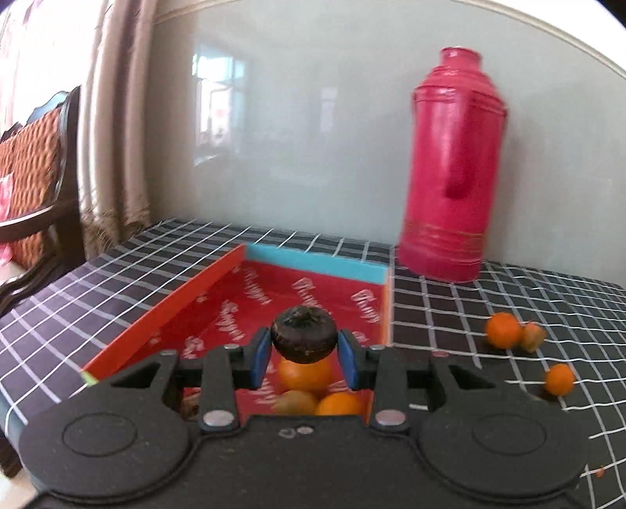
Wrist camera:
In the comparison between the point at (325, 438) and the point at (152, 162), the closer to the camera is the point at (325, 438).
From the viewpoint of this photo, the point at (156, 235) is 51cm away.
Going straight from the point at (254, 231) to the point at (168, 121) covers 35cm.
